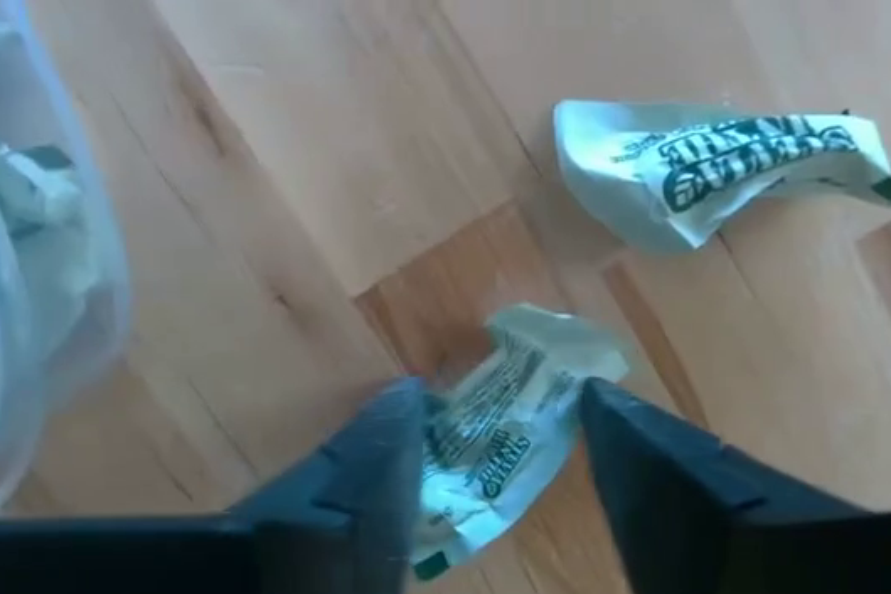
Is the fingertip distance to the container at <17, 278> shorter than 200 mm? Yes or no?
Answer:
yes
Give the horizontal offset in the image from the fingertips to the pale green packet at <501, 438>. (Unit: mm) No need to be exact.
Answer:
left: 3
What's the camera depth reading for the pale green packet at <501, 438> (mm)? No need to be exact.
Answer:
96
